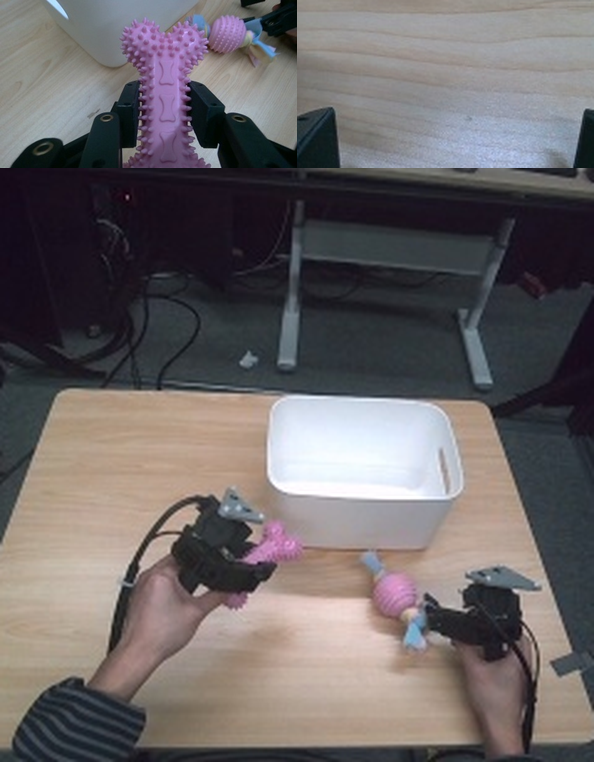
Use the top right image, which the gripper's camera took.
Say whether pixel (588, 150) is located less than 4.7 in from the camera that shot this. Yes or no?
yes
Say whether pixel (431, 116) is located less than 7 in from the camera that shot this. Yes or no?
yes
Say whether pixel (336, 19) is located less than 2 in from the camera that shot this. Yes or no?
no
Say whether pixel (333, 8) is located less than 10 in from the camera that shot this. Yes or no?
yes
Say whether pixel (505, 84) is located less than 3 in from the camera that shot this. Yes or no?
no
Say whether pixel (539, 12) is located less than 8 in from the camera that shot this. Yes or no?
yes
